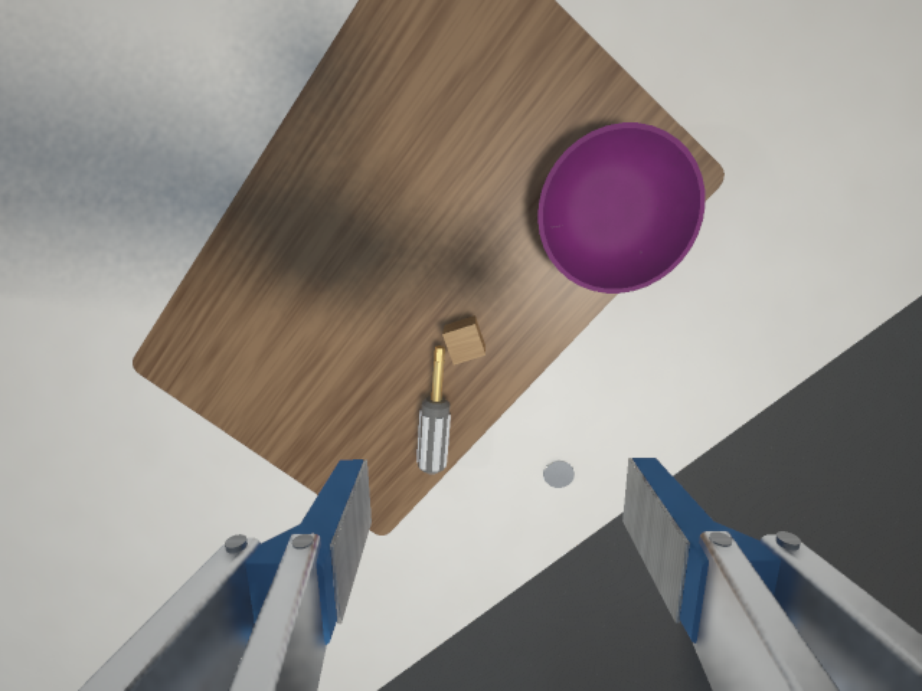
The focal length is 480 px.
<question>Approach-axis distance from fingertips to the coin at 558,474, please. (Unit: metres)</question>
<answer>about 0.207m</answer>
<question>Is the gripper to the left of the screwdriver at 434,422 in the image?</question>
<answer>no</answer>
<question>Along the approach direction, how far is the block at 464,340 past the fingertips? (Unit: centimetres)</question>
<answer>about 18.1cm</answer>
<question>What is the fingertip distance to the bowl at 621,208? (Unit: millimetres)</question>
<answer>about 232mm</answer>
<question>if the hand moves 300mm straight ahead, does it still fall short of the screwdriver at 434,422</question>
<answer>no</answer>
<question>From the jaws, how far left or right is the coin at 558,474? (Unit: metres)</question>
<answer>0.065m to the right</answer>
